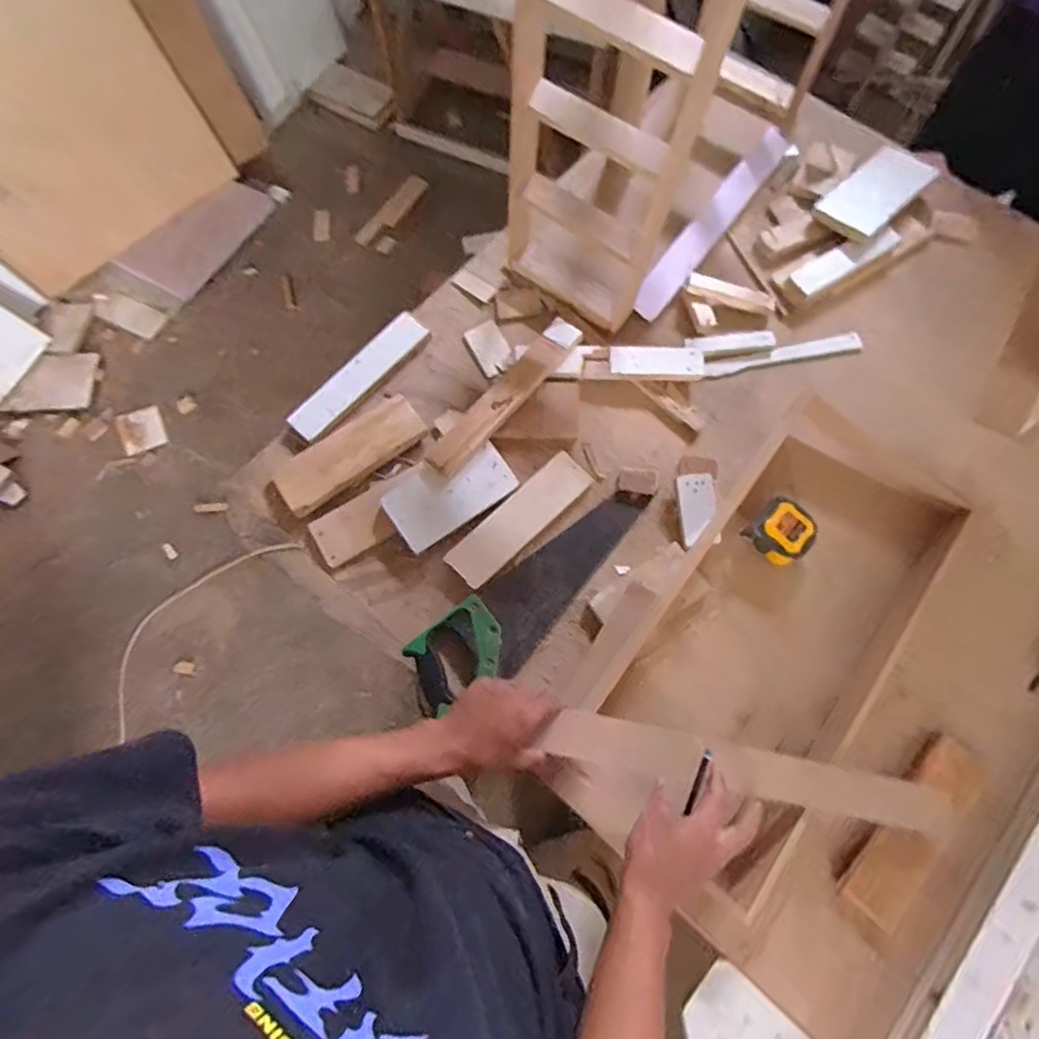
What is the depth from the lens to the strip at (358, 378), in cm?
84.1
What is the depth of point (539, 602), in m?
0.735
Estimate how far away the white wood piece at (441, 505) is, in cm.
77.8
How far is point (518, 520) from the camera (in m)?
0.779
